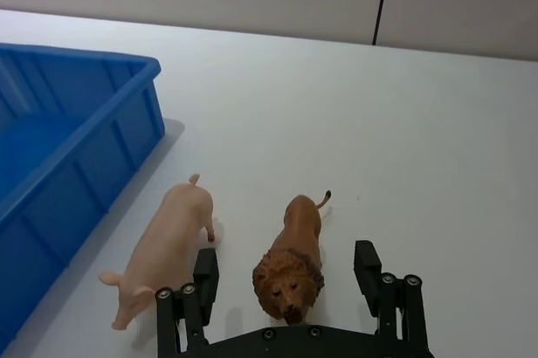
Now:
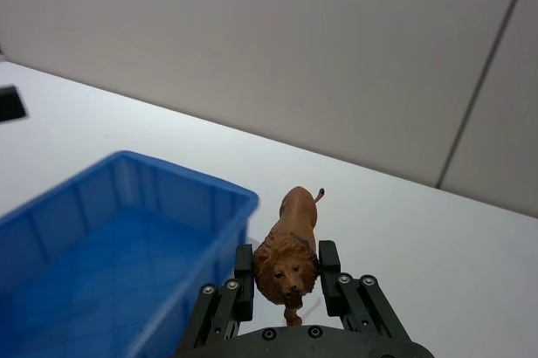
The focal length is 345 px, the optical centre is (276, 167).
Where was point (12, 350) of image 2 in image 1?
out of view
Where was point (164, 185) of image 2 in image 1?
[55, 77]
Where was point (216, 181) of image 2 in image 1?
[108, 56]
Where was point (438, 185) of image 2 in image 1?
[374, 42]
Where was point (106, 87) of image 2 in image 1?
out of view
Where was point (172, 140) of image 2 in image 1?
[75, 45]
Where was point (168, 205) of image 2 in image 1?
[68, 101]
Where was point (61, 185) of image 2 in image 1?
out of view
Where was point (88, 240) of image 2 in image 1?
out of view
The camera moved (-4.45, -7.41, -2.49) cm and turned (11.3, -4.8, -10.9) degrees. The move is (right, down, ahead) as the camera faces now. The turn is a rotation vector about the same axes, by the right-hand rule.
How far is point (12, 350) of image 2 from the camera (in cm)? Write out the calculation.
Same point in image 1: out of view, so can't triangulate
Estimated depth: about 26.1 cm
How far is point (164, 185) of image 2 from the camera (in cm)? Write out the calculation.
Same point in image 1: (55, 77)
Lens distortion: small
Corrected for the turn = (55, 77) rotated by (-11.3, 4.8, 10.9) degrees = (114, 115)
Disparity in y = 115 - 185 = -70 px
Pixels from centre = 115 - 167 = -52 px
Depth = (focal length * move down - pixels from centre * move ahead) / disparity = (345 * (-7.41) - (-52) * (-2.49)) / (-70) = (-2556.45 - 129.48) / (-70) = -2685.93 / (-70) = 38.4 cm
